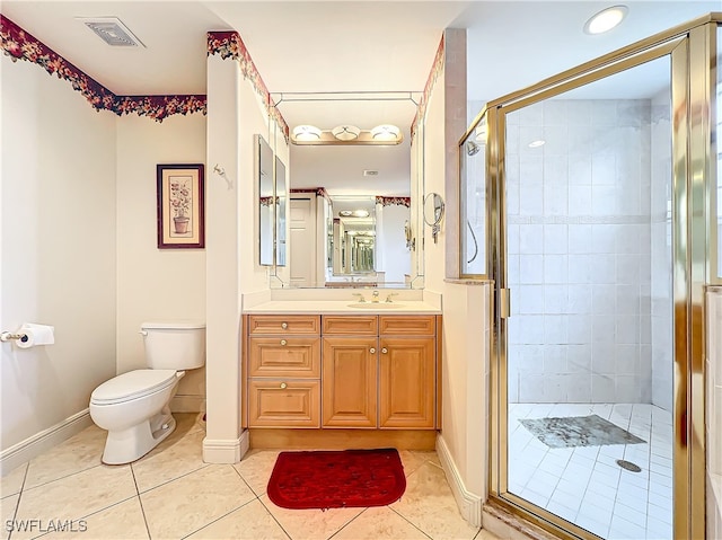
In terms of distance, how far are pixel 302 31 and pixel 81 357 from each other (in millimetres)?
2460

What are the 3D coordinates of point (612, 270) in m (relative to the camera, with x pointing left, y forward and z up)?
(-1.79, 2.23, 0.00)

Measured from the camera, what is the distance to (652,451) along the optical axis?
153 cm

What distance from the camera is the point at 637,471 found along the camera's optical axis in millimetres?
1518

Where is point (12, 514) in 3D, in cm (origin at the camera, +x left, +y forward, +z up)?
(151, 135, -106)

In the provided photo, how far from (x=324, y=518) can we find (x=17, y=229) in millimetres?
2166

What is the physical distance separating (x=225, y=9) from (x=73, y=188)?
4.84 feet

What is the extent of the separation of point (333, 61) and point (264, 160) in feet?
2.50

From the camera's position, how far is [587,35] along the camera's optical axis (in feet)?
5.80

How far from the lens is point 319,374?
1.80m

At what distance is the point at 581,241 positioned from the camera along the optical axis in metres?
2.33

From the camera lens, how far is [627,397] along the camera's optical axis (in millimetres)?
2031

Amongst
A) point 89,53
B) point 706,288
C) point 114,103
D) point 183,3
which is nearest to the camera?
point 706,288

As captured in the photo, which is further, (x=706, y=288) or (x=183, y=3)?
(x=183, y=3)

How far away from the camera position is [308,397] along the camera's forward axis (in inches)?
71.0

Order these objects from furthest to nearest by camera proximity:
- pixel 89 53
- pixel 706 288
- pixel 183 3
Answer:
pixel 89 53, pixel 183 3, pixel 706 288

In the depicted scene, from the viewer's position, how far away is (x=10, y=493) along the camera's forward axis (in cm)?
148

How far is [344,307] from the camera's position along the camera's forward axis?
81.0 inches

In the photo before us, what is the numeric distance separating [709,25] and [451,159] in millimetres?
986

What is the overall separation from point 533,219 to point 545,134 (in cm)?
63

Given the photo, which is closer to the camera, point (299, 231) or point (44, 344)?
point (44, 344)

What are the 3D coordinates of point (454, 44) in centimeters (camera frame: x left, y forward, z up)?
(-51, 172, 124)

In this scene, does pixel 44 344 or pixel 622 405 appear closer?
pixel 44 344
